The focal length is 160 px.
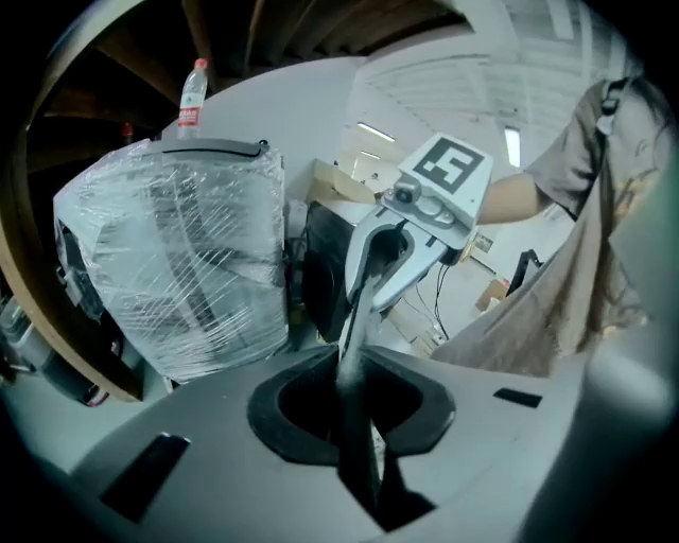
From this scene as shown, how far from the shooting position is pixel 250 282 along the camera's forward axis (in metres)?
0.46

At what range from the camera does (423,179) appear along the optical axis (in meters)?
0.13

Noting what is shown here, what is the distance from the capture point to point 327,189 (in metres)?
1.30

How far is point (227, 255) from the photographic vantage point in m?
0.38

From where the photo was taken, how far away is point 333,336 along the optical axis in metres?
0.98

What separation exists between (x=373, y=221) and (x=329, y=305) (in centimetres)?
78.1

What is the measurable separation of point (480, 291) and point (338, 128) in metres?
5.45

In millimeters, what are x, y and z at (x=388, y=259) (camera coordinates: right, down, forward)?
(55, -13, 185)

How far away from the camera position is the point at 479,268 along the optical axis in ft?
15.51

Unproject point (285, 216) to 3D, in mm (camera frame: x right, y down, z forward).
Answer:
(-516, -489, 1387)

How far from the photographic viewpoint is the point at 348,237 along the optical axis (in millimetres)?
655

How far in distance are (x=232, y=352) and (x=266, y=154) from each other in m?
0.71

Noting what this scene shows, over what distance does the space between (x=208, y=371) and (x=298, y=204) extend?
4.579 feet

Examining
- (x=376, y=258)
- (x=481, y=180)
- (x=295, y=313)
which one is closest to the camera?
(x=481, y=180)

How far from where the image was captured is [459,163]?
11.2cm

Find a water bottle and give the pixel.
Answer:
(191, 95)

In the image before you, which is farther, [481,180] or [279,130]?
[279,130]

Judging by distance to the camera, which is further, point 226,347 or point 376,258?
point 226,347
